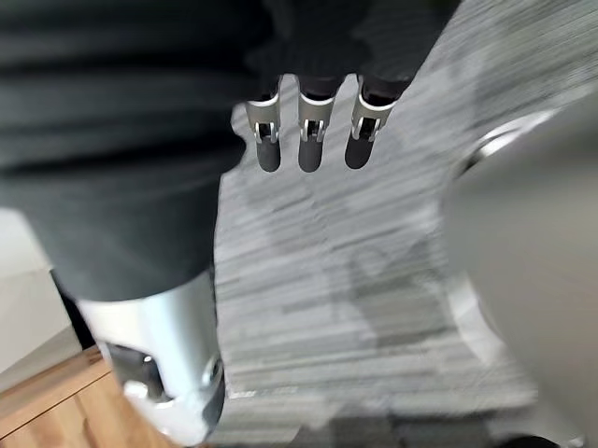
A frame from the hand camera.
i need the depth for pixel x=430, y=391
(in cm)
Looking through the camera, pixel x=430, y=391 is about 63.5cm away.
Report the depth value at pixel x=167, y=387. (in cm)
The estimated depth of pixel x=167, y=387 from the camera is 9.1cm.
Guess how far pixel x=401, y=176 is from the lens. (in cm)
Pixel x=401, y=176 sits 60.1cm from the camera.
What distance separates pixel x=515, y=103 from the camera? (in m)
Pixel x=515, y=103 is at a depth of 0.501m.
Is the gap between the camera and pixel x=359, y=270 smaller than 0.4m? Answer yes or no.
no
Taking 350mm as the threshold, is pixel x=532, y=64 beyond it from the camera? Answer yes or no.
yes
